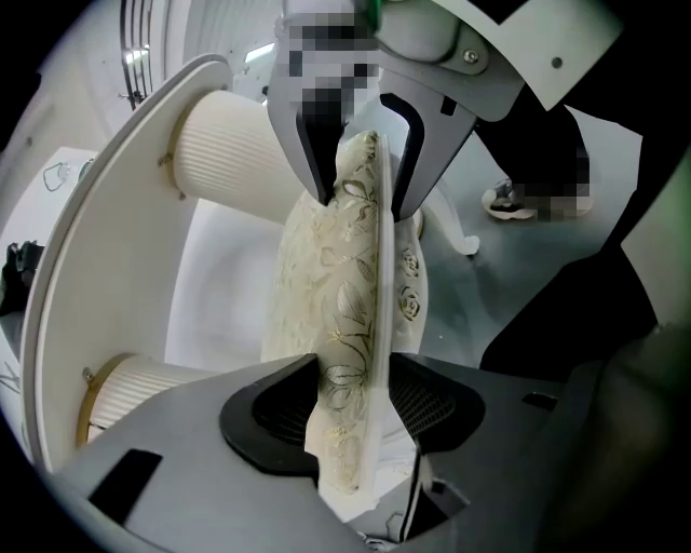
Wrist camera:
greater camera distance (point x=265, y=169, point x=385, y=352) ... Point x=265, y=169.
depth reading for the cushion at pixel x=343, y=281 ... 0.098 m.
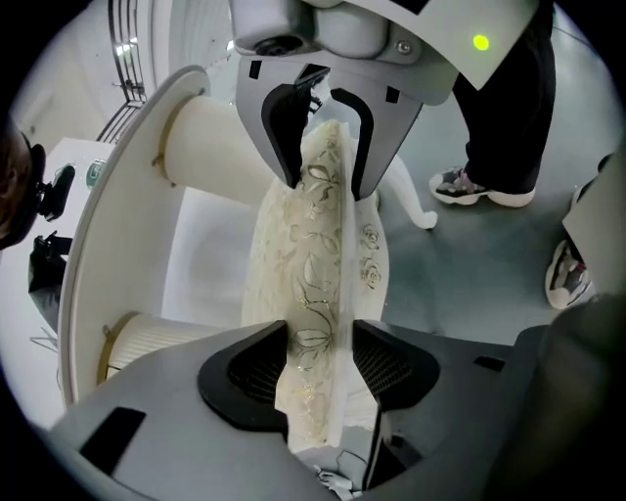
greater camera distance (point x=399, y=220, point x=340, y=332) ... Point x=399, y=220.
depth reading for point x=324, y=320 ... 0.086 m.
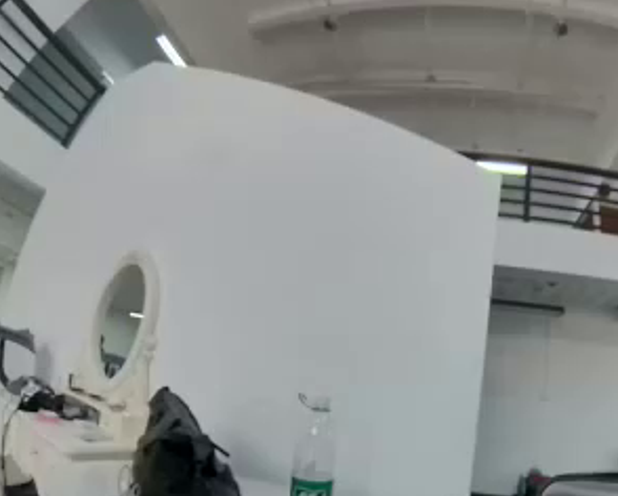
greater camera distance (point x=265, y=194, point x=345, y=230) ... Point x=265, y=194.
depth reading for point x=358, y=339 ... 1.051 m.
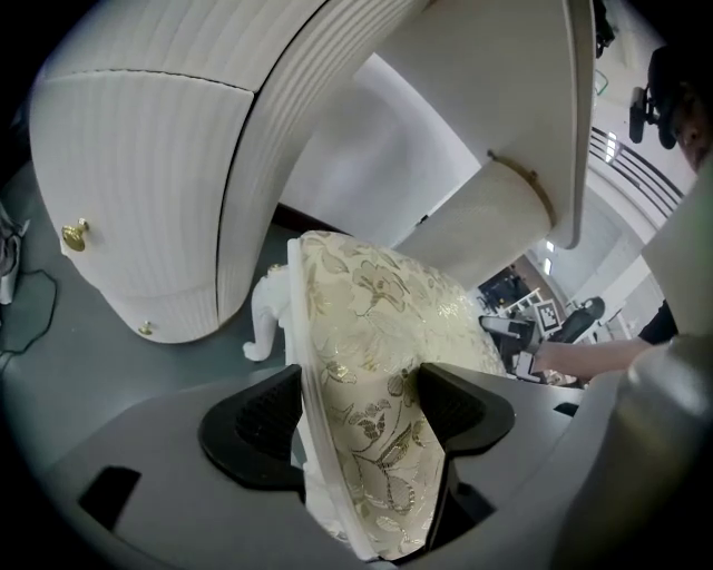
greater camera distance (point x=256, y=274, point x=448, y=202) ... Point x=256, y=274.
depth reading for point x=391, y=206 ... 0.754 m.
